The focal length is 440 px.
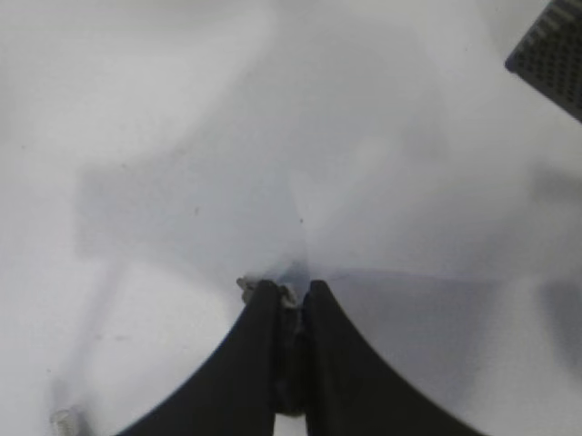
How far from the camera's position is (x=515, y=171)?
0.414ft

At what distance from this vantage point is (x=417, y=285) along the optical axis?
129 millimetres

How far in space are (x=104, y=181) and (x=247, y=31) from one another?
6.1cm

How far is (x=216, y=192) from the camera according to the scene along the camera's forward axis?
5.18 inches

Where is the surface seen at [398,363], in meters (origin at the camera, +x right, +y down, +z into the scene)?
(0.031, 0.047, 0.130)

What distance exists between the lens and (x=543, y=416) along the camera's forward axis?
128 millimetres

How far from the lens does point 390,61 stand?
127 millimetres

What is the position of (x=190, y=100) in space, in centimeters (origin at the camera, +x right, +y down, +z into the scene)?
(-3.0, -3.0, 13.1)

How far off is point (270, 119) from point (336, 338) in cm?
6.8

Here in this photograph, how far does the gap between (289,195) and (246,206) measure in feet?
0.043

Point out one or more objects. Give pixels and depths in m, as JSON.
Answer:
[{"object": "pen holder", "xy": [555, 59], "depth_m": 0.107}]

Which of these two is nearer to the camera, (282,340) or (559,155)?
(282,340)

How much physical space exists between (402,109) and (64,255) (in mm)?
109

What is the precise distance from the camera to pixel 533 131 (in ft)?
0.412

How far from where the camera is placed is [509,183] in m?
0.126

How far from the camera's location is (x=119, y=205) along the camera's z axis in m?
0.133

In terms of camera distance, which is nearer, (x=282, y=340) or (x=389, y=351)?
(x=282, y=340)
